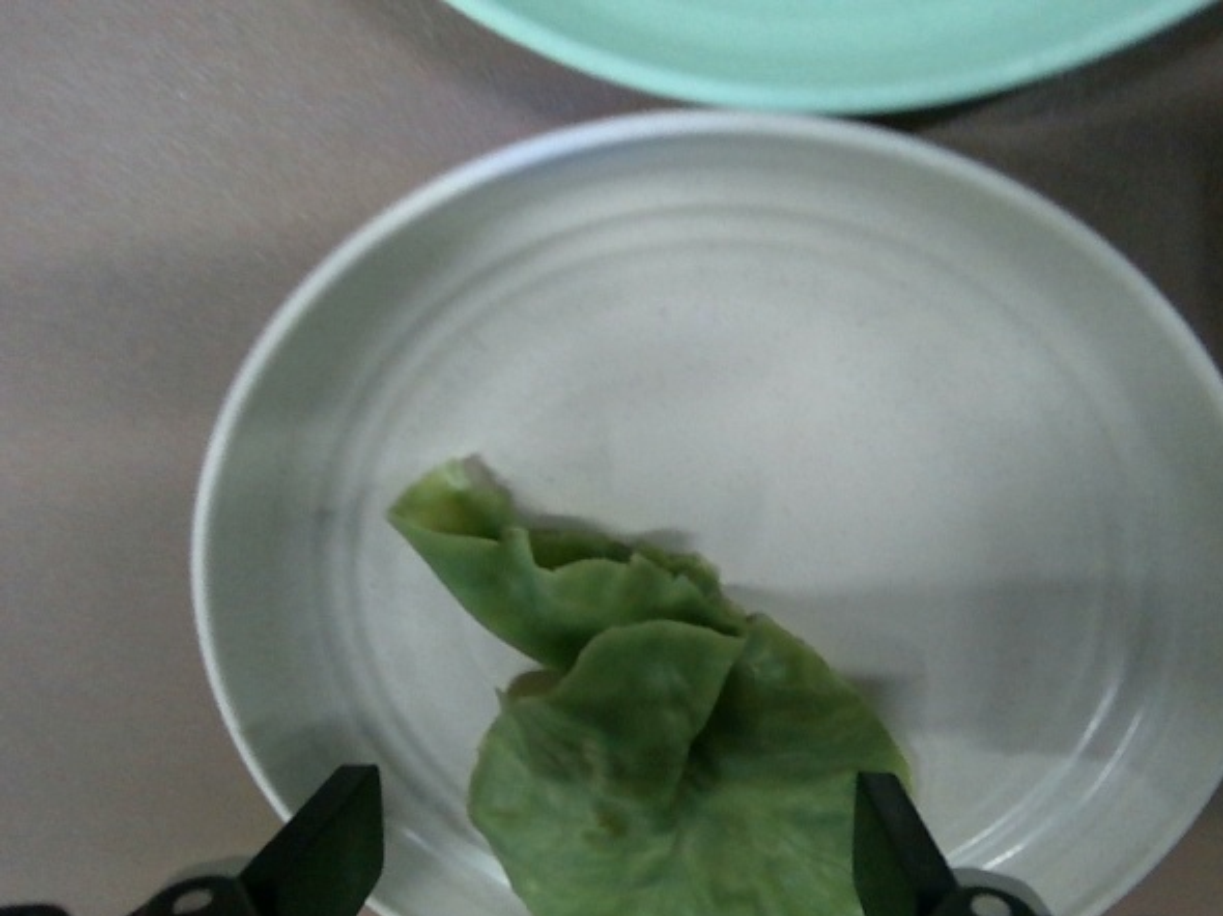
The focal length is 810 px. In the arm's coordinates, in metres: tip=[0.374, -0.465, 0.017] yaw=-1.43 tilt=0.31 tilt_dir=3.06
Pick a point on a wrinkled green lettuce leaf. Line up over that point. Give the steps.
Wrinkled green lettuce leaf: pixel (660, 786)
Spot straight below the gripper: (620, 802)
Error right in the picture: about 0.009 m
Error up in the picture: about 0.004 m
Picture right, in the arm's axes = (cos(yaw), sin(yaw)) = (cos(-1.43), sin(-1.43)) = (0.140, -0.990)
Picture up, in the arm's axes = (-sin(yaw), cos(yaw)) = (0.990, 0.140)
Move = error right * picture right + error up * picture up = 0.009 * (0.140, -0.990) + 0.004 * (0.990, 0.140) = (0.005, -0.008) m
Goal = tip + move = (0.374, -0.465) + (0.005, -0.008) = (0.379, -0.473) m
Distance to move = sqrt(0.005^2 + (-0.008)^2) = 0.009 m
Lined up before moving (within 0.02 m)? 0.009 < 0.02, so yes
